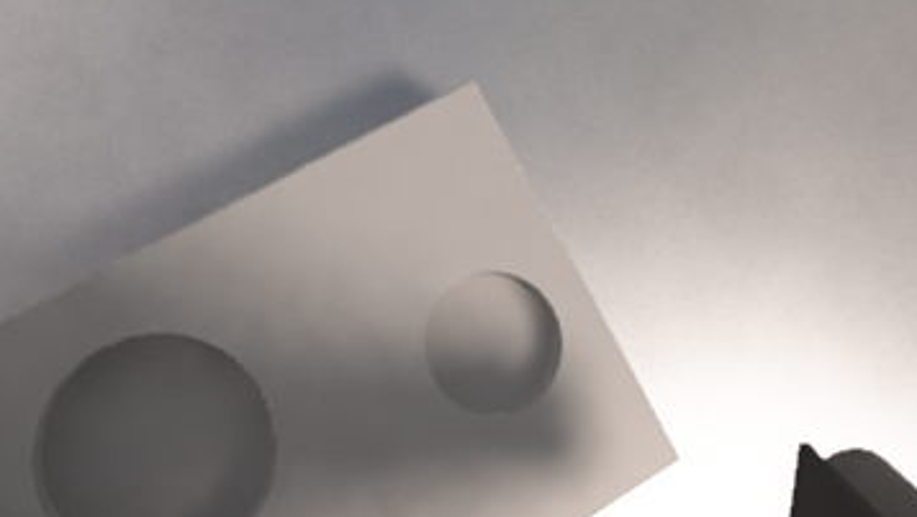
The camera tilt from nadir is 15°.
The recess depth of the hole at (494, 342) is 0.005 meters.
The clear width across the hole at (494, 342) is 0.021 meters.
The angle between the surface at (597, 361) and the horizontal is 0°.
